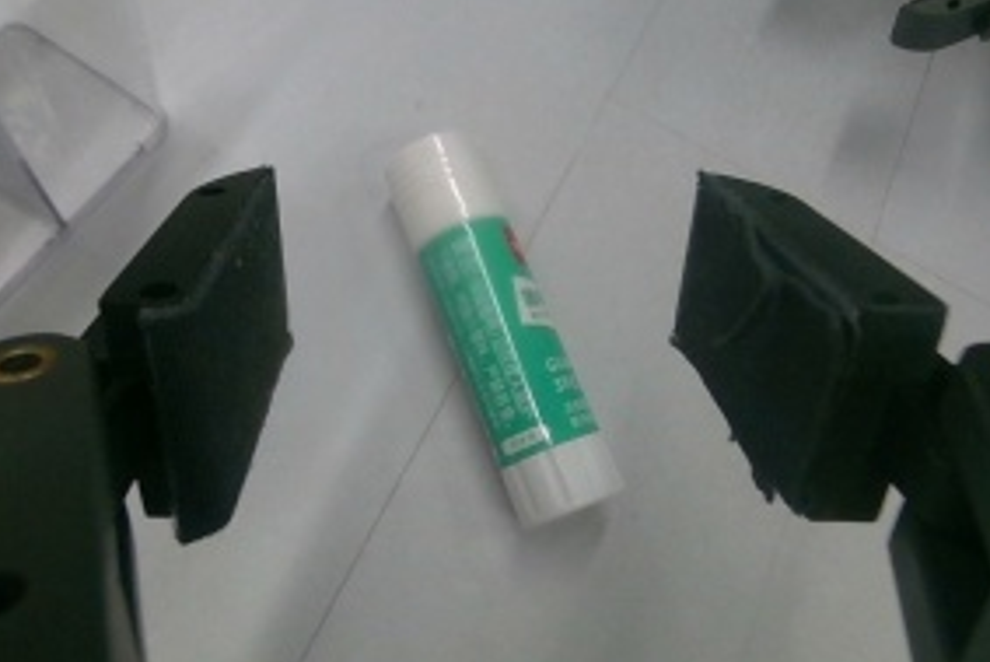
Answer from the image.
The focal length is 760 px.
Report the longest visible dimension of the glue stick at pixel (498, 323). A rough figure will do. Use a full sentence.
Lengthwise, the glue stick at pixel (498, 323) comes in at around 10 centimetres.

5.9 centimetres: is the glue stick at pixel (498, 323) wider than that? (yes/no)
no

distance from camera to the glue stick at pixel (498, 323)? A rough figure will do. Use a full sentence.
The glue stick at pixel (498, 323) sits 17 centimetres from the camera.

